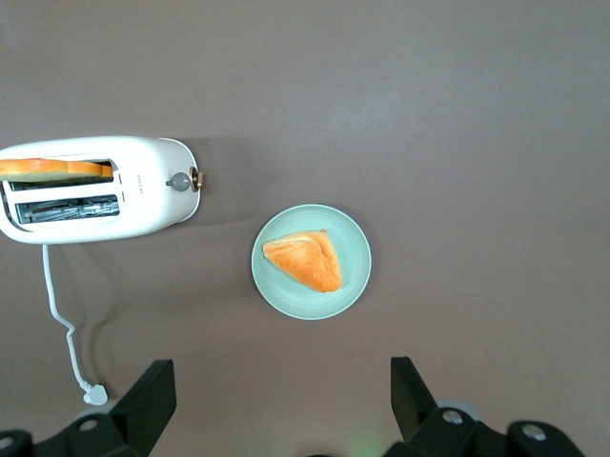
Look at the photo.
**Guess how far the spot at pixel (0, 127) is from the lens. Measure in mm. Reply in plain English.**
About 587 millimetres from the camera.

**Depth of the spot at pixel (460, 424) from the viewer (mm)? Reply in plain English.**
It's roughly 92 millimetres from the lens.

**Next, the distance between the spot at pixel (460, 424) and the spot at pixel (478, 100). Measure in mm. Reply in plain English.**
approx 610 millimetres

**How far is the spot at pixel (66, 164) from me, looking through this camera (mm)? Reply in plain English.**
Its depth is about 402 millimetres.

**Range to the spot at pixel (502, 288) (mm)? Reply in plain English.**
Maybe 646 millimetres.

